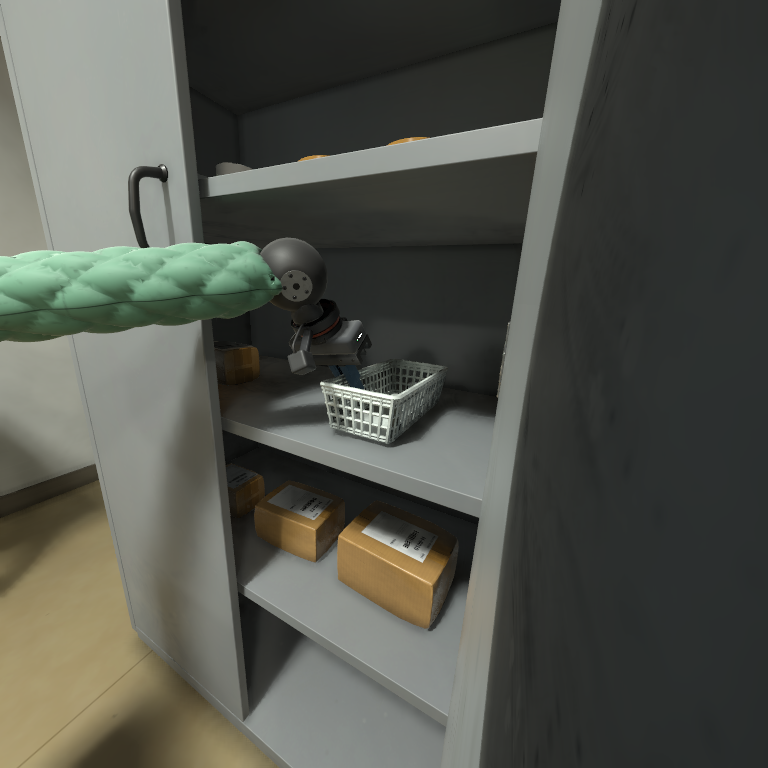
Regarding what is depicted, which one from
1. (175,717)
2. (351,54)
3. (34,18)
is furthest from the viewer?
(175,717)

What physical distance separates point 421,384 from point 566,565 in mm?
414

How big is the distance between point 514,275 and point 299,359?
496mm

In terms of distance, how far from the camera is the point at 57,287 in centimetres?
29.9

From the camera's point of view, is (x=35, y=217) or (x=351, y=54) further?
(x=35, y=217)

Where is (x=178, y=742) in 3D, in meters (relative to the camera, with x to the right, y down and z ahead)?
(-0.451, 0.787, 0.682)

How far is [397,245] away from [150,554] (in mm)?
899

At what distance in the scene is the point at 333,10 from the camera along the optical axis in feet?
1.734

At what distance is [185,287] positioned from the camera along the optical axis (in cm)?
33.0

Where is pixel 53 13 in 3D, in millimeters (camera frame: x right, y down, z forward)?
(-467, -524, 439)

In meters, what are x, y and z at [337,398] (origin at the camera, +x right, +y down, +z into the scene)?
(-0.073, 0.023, 0.486)

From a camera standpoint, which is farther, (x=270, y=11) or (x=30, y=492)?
(x=30, y=492)

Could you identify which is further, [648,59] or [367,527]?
[367,527]

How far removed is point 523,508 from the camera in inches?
5.80

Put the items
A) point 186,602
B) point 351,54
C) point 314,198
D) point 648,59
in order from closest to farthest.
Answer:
point 648,59 → point 314,198 → point 351,54 → point 186,602

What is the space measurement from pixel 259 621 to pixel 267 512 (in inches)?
17.59

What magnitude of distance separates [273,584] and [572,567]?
69.9 centimetres

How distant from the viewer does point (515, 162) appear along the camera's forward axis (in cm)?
26.8

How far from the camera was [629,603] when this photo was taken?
0.039 m

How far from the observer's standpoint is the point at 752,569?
0.023 metres

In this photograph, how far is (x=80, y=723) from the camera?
70.3cm

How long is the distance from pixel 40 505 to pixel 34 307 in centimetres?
170.9

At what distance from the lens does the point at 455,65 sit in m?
0.608
